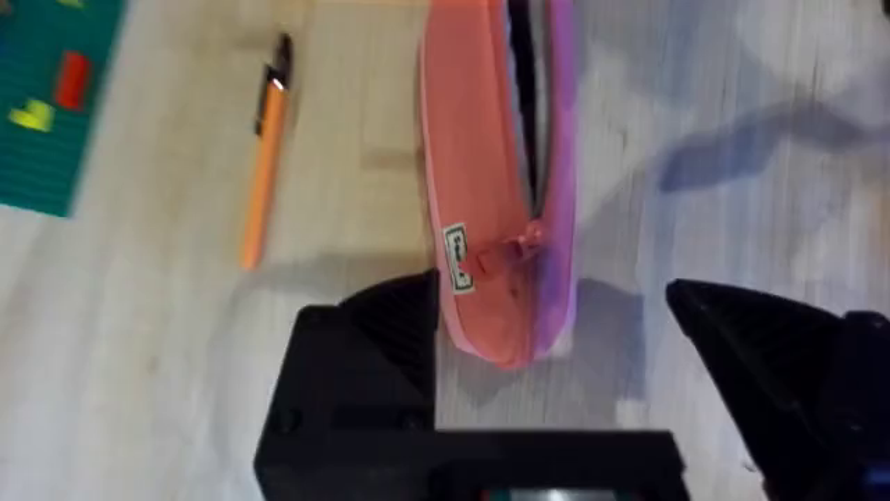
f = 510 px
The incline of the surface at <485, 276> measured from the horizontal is 67 degrees.
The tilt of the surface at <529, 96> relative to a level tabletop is 8 degrees.
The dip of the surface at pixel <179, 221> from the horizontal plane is 0 degrees.
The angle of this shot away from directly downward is 6 degrees.
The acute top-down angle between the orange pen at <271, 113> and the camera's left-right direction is 82 degrees.
